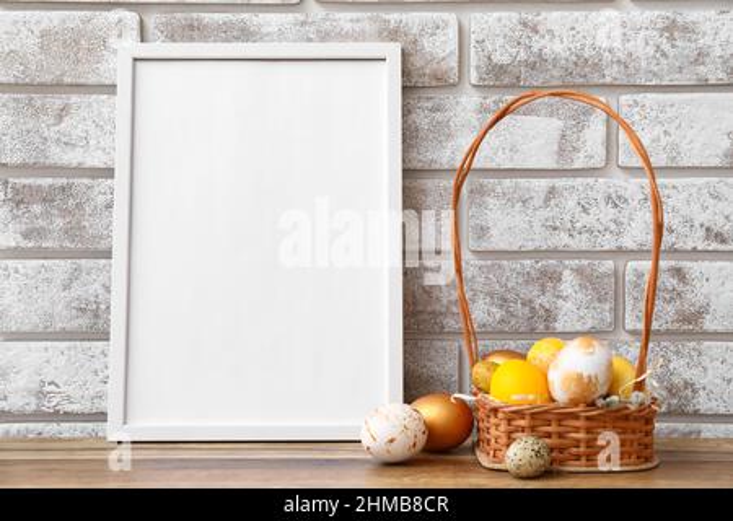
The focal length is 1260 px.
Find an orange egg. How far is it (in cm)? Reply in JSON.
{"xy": [445, 420], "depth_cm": 98.2}
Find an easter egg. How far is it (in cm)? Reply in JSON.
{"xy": [580, 372], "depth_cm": 90.7}
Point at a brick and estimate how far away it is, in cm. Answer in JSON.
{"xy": [334, 26], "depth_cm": 107.3}
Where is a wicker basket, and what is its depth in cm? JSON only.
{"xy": [557, 419], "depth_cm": 92.3}
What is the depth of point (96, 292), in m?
1.07
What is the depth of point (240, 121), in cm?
105.0
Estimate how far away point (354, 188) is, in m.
1.05
